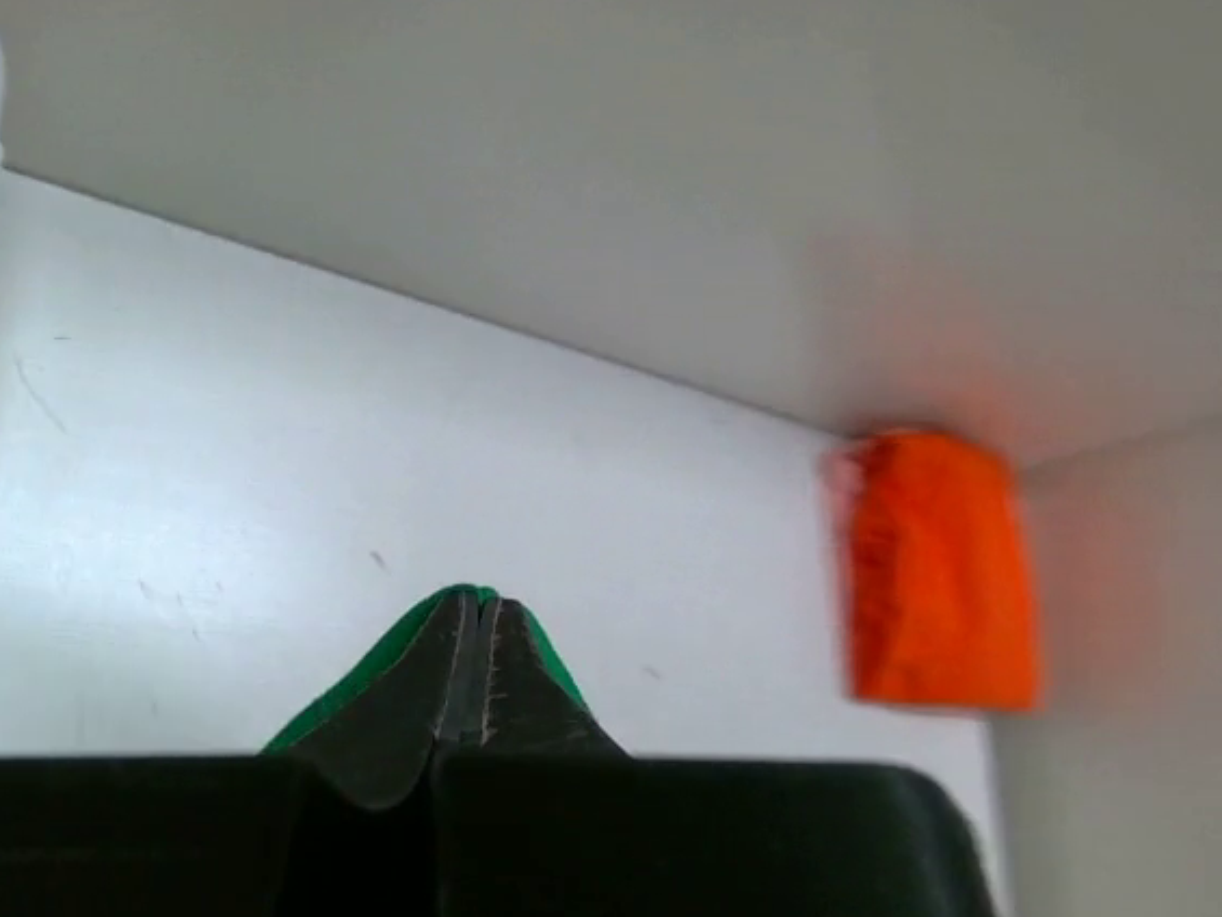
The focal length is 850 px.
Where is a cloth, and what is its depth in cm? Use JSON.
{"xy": [941, 608], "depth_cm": 70.2}
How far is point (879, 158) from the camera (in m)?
0.421
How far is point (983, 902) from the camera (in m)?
0.031
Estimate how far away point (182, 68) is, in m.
0.373
